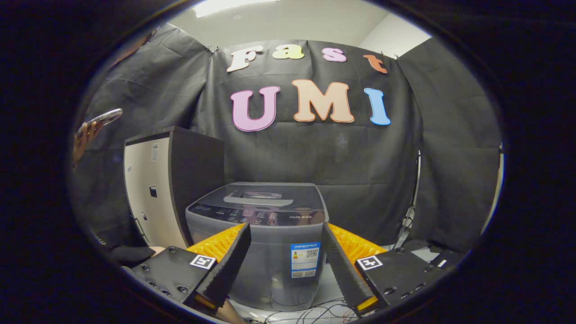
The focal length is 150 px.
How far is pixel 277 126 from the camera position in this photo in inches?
28.95

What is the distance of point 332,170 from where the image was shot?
0.75 metres

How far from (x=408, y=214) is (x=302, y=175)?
853 mm

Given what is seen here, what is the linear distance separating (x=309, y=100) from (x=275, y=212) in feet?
2.12

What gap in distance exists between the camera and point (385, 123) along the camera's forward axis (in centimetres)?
71.1

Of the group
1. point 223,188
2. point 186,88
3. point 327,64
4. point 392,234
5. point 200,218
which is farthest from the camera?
point 392,234

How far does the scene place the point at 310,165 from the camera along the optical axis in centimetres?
75.2

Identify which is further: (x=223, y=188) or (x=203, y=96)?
(x=203, y=96)

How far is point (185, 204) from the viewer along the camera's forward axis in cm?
33.2

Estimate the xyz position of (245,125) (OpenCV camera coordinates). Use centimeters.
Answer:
(-25.6, -26.9, 75.2)

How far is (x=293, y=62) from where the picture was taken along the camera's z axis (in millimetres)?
698

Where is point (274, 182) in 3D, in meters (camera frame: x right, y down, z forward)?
(-0.092, 0.085, 0.778)

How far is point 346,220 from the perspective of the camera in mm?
762

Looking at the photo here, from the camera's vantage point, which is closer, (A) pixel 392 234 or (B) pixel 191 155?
(B) pixel 191 155

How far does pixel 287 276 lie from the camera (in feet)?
0.92

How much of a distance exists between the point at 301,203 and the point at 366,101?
2.509 ft

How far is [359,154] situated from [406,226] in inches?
32.57
